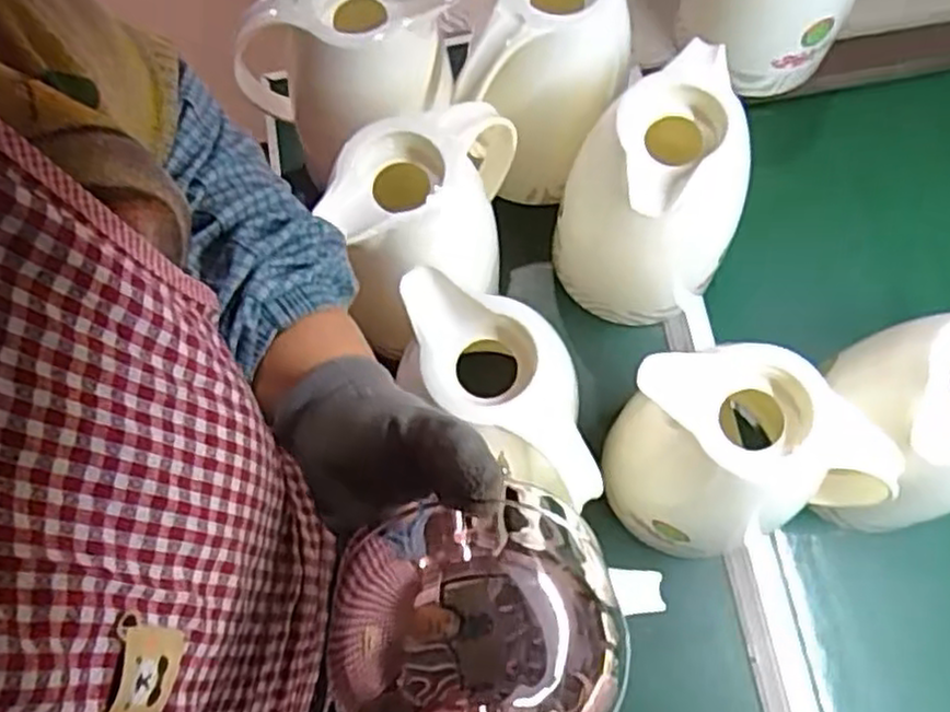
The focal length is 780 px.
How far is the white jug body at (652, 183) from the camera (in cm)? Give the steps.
Edges: (722, 48), (590, 314)
True size ~ 23.9 cm
Size in the image = sqrt((722 - 590)**2 + (314 - 48)**2) = 297 px
Distance from the camera = focal length * true size / size in the image = 780 * 23.9 / 297 = 62.8 cm
